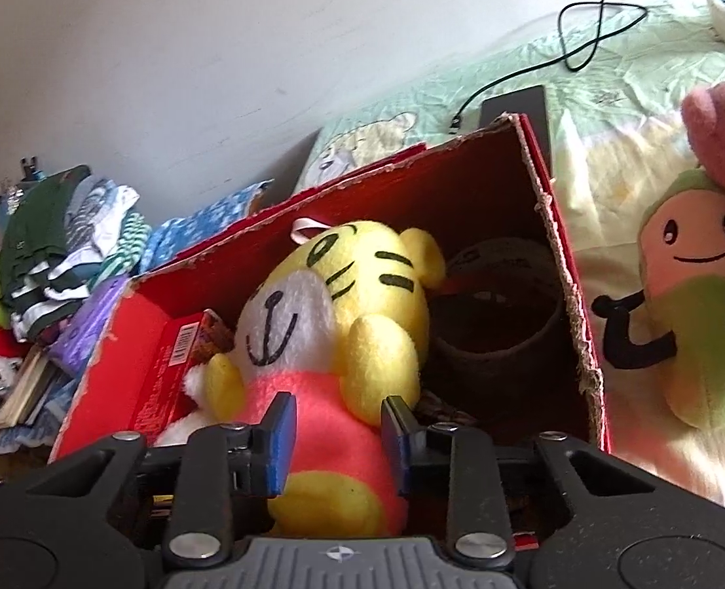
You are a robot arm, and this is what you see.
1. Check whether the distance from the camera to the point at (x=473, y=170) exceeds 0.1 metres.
Yes
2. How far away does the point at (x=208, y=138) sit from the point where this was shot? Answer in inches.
It's about 29.1 inches away.
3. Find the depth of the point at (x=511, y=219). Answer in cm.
About 25.5 centimetres from the camera.
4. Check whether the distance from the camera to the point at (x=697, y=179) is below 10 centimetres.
No
